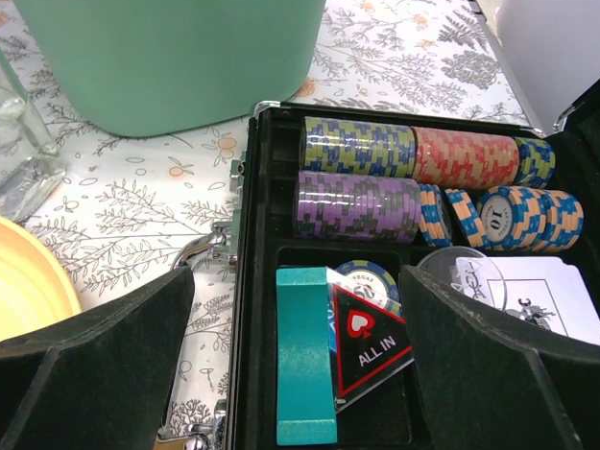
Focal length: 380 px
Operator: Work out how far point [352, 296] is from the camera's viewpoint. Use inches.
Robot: 7.6 in
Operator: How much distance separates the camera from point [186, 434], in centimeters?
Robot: 17.0 cm
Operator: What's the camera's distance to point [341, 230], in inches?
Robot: 7.9 in
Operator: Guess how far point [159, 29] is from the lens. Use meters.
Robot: 0.197 m
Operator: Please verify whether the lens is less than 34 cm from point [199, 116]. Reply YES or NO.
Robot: YES
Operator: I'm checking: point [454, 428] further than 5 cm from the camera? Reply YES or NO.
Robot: YES
